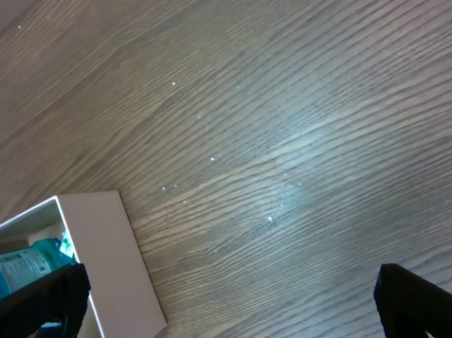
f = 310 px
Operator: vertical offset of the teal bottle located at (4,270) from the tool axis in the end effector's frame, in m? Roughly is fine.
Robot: down 0.18 m
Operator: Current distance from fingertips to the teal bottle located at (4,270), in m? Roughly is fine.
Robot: 0.38 m
